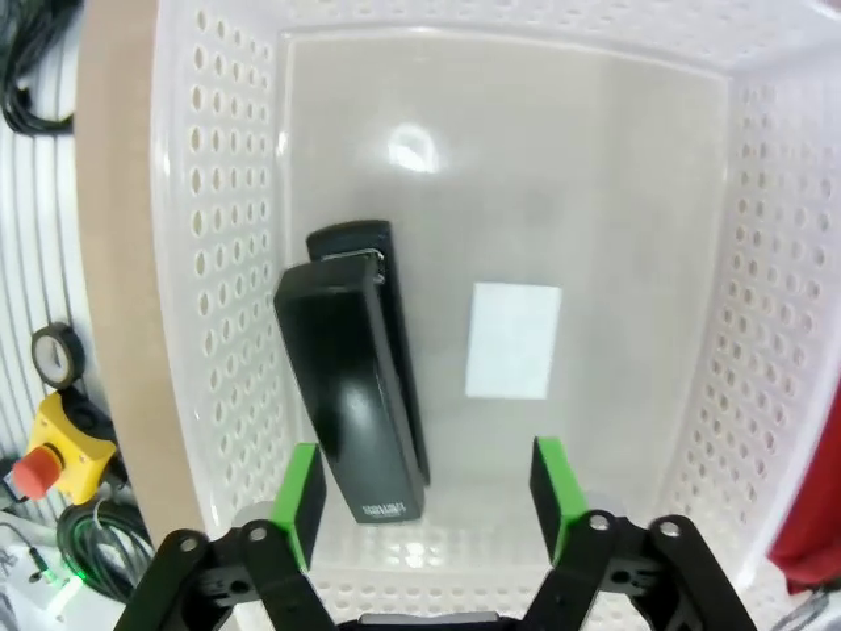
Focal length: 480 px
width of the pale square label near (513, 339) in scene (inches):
1.4
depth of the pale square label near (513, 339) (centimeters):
19.5
